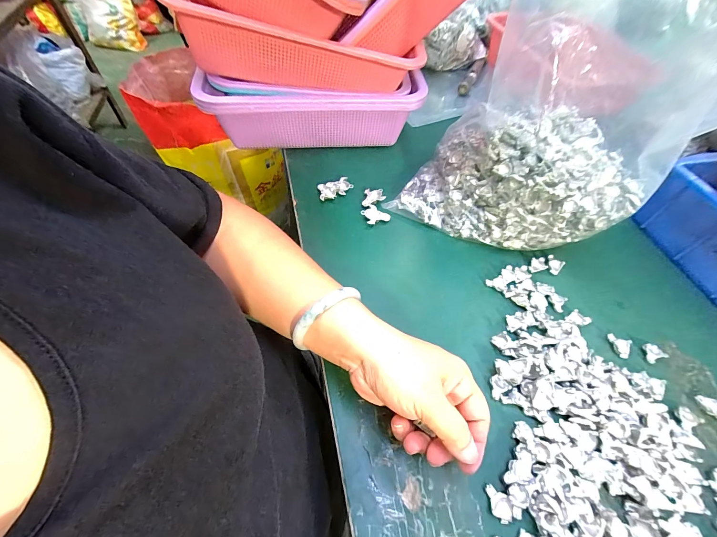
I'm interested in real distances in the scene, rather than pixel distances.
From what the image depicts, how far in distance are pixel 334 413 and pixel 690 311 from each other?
1.343 ft

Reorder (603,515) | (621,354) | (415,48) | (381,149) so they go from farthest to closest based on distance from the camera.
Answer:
(381,149)
(415,48)
(621,354)
(603,515)

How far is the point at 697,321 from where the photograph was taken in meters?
0.342

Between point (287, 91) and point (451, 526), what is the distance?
46.2 centimetres

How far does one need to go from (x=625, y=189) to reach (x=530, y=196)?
0.093 metres

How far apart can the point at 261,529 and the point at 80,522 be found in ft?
0.305

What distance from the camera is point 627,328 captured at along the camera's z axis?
0.331 metres

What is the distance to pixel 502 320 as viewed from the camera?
323 mm

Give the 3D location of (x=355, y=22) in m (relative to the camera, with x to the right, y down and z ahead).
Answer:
(-0.003, -0.266, 0.335)

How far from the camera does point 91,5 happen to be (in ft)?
6.156

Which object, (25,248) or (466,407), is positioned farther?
(466,407)

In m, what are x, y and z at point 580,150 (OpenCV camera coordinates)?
(0.212, -0.113, 0.296)

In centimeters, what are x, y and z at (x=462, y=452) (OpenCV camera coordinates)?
(6.9, 12.2, 20.5)

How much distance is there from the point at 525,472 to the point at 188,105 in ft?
2.820

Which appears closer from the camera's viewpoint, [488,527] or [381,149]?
[488,527]

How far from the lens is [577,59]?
0.755 feet

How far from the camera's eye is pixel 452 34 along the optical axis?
573mm

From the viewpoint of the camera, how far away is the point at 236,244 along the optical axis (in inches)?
10.34

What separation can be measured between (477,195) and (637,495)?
0.941 ft

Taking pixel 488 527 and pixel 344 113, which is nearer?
pixel 488 527

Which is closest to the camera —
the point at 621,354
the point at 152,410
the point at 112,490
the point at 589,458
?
the point at 112,490

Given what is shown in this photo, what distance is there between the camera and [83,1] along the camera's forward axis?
186.7cm

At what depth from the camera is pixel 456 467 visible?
246 millimetres
